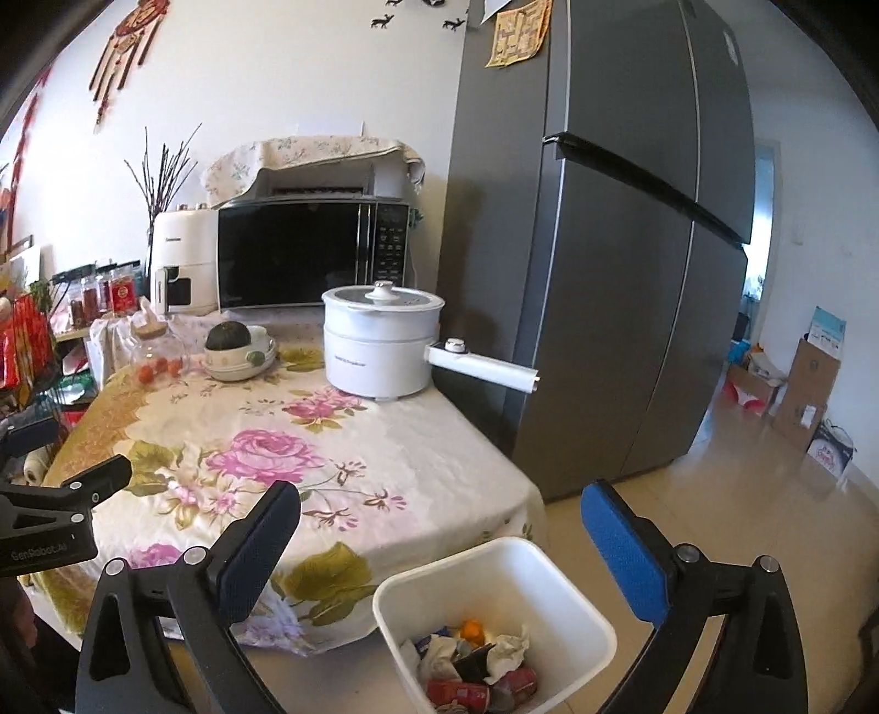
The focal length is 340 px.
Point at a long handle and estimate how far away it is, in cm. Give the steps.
Pixel: (501, 373)
Endpoints: (427, 350), (537, 383)
Apparent span = √((537 − 427)² + (383 − 350)²) = 115 px
True span ≈ 20.2 cm
Depth = focal length × true span / apparent span = 340 × 20.2 / 115 = 59.7 cm
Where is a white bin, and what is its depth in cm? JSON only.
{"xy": [505, 584], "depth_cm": 42.3}
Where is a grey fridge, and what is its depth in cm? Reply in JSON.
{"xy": [599, 199], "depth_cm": 47.4}
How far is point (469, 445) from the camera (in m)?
0.514
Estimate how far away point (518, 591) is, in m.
0.410
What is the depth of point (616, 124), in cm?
41.1
